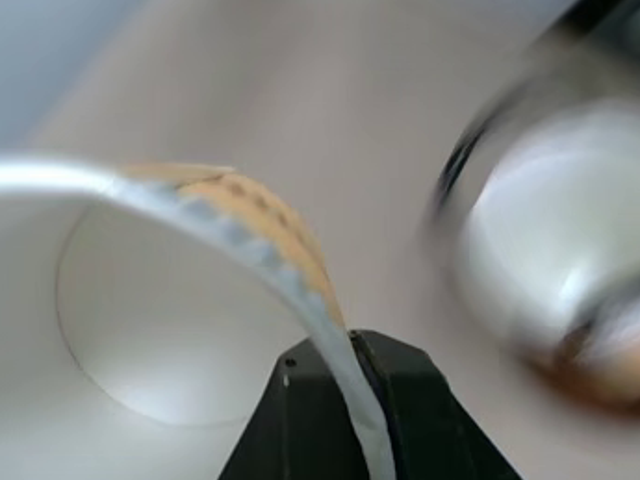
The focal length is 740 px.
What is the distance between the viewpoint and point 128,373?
0.133 meters

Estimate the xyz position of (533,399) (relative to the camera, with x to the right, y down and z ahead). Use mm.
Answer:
(97, 74, 338)

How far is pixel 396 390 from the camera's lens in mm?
70

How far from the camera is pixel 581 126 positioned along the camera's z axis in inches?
10.21

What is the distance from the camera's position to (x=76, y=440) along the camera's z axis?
122mm

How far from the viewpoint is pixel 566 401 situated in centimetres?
33.1

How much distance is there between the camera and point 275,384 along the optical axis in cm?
7.2

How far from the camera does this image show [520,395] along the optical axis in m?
0.341

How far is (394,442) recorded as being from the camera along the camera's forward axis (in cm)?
6.6

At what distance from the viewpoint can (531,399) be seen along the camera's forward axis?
339mm

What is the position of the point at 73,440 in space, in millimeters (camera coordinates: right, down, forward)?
(-43, 35, 122)

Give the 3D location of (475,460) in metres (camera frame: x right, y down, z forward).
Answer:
(0.014, 0.020, 0.065)
